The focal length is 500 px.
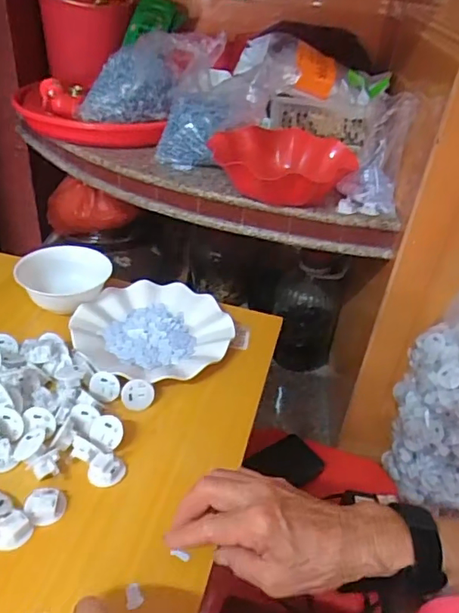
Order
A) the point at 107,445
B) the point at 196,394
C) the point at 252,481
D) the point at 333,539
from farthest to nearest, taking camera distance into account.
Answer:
the point at 196,394
the point at 107,445
the point at 252,481
the point at 333,539

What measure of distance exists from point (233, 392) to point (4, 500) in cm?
25.8

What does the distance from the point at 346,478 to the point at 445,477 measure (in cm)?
14.1

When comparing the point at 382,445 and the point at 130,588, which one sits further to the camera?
the point at 382,445

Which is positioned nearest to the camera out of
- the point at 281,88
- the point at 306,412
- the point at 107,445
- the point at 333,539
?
the point at 333,539

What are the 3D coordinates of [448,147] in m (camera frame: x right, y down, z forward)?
(0.280, -0.203, 0.635)

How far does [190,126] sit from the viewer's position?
81.8cm

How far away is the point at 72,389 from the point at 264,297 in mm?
989

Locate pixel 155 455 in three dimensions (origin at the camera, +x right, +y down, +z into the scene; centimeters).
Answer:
(-7.0, 14.0, 47.1)

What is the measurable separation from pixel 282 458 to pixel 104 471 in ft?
1.228

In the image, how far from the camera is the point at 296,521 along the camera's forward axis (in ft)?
1.163

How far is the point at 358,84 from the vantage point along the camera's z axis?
889 millimetres

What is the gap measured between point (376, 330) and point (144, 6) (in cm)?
81.0

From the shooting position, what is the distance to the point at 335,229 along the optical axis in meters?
0.764

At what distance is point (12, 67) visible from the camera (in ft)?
3.493

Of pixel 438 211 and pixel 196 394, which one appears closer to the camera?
pixel 196 394

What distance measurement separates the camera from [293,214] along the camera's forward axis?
2.511ft

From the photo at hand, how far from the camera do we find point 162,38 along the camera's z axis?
75.0 cm

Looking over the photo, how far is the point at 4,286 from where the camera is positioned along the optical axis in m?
0.683

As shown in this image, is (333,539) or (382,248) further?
(382,248)

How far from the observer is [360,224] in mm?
755

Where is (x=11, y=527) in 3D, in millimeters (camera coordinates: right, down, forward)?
(-171, 174, 394)

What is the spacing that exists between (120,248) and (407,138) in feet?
2.244
